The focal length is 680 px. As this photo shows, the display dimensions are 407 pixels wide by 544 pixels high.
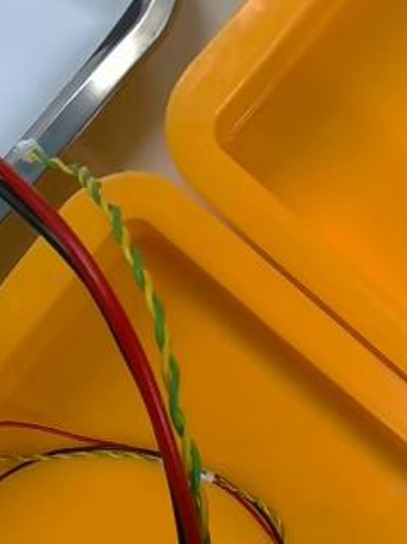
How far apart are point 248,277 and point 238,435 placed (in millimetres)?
96

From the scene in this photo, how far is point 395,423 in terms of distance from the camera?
22.0cm

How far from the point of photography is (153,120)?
28.0 cm

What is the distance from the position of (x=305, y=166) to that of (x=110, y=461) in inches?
5.83

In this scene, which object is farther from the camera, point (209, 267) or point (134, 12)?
point (134, 12)

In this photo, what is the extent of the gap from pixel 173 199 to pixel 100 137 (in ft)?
0.262

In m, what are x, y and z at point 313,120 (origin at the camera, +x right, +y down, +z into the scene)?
(0.044, -0.061, 0.278)

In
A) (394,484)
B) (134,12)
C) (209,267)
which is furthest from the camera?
(394,484)

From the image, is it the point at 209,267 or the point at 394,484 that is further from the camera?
the point at 394,484

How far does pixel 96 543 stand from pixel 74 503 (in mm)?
20

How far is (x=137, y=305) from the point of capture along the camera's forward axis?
11.03 inches

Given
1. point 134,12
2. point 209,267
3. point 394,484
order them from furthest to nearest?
point 394,484 → point 134,12 → point 209,267

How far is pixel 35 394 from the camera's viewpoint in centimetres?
28.3

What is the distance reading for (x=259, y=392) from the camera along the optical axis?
28.4cm

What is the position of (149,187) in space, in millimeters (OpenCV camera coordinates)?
(-17, -26, 213)

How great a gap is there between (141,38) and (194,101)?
0.155 ft

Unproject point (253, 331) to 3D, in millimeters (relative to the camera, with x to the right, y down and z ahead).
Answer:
(21, 25, 283)

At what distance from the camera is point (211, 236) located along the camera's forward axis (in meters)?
0.215

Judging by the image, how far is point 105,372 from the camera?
0.282 m

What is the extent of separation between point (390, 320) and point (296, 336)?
0.031 m

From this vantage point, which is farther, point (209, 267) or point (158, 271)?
point (158, 271)

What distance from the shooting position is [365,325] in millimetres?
219

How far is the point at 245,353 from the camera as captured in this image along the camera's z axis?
11.14 inches
